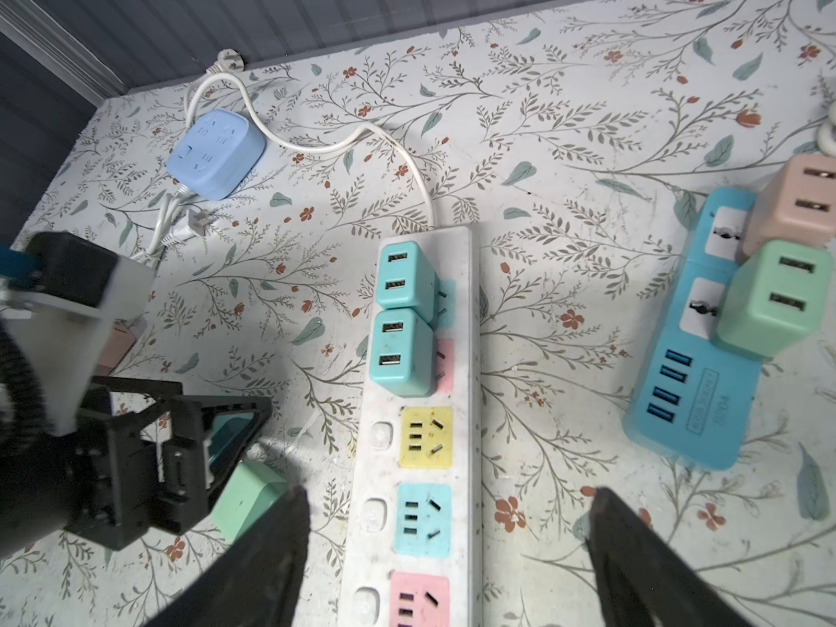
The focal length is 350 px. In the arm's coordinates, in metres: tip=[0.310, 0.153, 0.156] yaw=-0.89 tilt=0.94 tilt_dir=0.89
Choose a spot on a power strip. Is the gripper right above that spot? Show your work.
Power strip: pixel (414, 534)
Spot straight below the gripper: (508, 493)
Error right in the image ≈ -0.051 m
Error up in the image ≈ -0.019 m
Image right, in the arm's axes = (cos(yaw), sin(yaw)) = (cos(-0.89), sin(-0.89)) = (0.629, -0.777)
Image up, in the arm's axes = (-sin(yaw), cos(yaw)) = (0.777, 0.629)
Move = error right · image right + error up · image up = -0.051 · (0.629, -0.777) + (-0.019) · (0.777, 0.629) = (-0.047, 0.028) m
Target = tip + move = (0.310, 0.153) + (-0.047, 0.028) = (0.263, 0.181) m
Length of the move = √((-0.047)² + 0.028²) = 0.055 m
Lined up (within 0.02 m)? 0.055 ≥ 0.02, so no
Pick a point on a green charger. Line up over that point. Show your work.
Green charger: pixel (776, 294)
Spot straight below the gripper: (508, 493)
Error right in the image ≈ 0.133 m
Error up in the image ≈ 0.075 m
Image right, in the arm's axes = (cos(yaw), sin(yaw)) = (cos(-0.89), sin(-0.89)) = (0.629, -0.777)
Image up, in the arm's axes = (-sin(yaw), cos(yaw)) = (0.777, 0.629)
Move = error right · image right + error up · image up = 0.133 · (0.629, -0.777) + 0.075 · (0.777, 0.629) = (0.142, -0.056) m
Target = tip + move = (0.310, 0.153) + (0.142, -0.056) = (0.452, 0.097) m
Length of the move = √(0.142² + (-0.056)²) = 0.153 m
Already lined up (within 0.02 m)? 0.153 ≥ 0.02, so no
